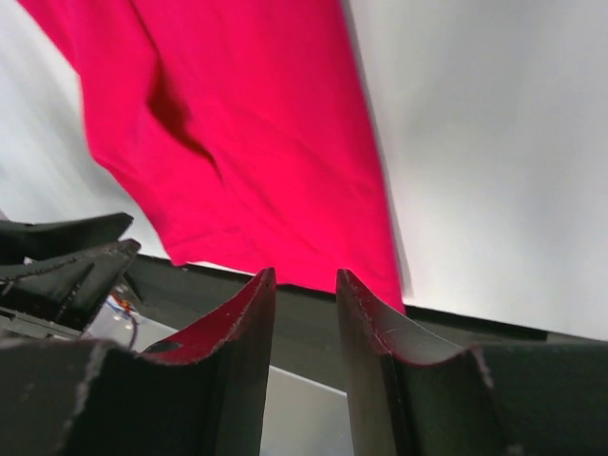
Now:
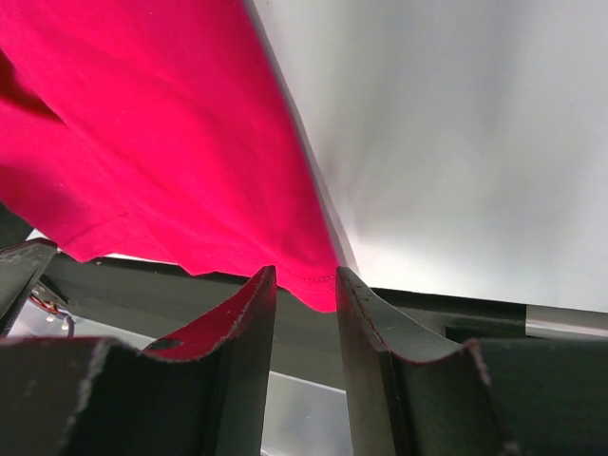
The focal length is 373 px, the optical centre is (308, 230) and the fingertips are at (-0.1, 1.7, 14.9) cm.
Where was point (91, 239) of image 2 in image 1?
[190, 247]
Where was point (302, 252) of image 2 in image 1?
[374, 270]
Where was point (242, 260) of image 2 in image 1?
[320, 275]
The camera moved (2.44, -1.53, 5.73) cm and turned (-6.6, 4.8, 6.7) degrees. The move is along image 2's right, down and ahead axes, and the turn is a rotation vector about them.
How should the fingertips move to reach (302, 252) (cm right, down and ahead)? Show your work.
In image 1: (374, 270)
Lens distortion: small
Without the rotation = (374, 270) rotated by (6.6, -4.8, -6.7) degrees = (344, 221)
Disparity in x = 344 - 302 = 42 px
Pixels from centre = 344 - 308 = 36 px
Depth = (focal length · move right - pixels from centre · move ahead) / disparity = (373 · 2.44 - 36 · 5.73) / 42 = (910.12 - 206.28) / 42 = 703.84 / 42 = 16.8 cm
Right of the camera = (x - centre x) · depth / focal length = (302 - 308) · 16.8 / 373 = -0.3 cm
Down from the camera = (y - centre y) · depth / focal length = (252 - 230) · 16.8 / 373 = 1.0 cm
From the fingertips = (right, down, depth) - fingertips = (-0.3, 1.0, 16.8) - (-0.1, 1.7, 14.9) = (-0.2, -0.7, 1.9) cm
Would the fingertips close on that exact spot? no
